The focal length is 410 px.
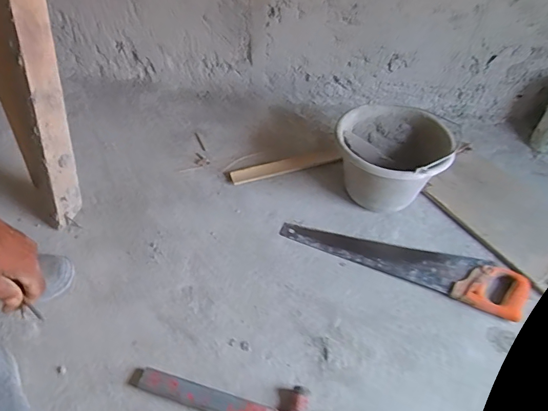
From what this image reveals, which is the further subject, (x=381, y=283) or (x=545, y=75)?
(x=545, y=75)

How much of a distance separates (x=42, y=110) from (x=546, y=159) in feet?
3.709

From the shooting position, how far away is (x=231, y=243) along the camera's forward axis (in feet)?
2.825

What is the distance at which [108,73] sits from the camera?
3.764ft

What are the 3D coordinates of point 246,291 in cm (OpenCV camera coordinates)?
(-5.4, 16.6, 79.4)

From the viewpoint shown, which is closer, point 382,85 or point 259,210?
point 259,210

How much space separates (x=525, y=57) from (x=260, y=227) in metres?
0.744

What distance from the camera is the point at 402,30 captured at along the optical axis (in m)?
0.952

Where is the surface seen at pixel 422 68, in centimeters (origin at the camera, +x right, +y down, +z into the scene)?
(37.0, -34.0, 102.2)

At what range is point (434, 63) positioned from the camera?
1.009m

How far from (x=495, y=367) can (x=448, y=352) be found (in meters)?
0.081

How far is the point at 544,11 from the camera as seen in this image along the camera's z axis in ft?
2.900

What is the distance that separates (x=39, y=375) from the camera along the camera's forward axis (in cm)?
69.3

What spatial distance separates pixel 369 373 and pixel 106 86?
1.000 m

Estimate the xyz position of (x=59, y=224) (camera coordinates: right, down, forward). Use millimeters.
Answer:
(-447, 40, 855)

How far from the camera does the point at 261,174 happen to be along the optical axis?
98.5cm

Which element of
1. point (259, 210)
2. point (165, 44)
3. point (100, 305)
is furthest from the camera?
point (165, 44)

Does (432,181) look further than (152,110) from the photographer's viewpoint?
No

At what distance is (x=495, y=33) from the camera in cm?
93.2

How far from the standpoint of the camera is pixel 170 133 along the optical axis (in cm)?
106.9

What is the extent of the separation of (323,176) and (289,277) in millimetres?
290

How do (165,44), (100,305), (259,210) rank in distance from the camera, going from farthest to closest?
(165,44)
(259,210)
(100,305)

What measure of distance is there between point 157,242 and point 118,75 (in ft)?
1.857
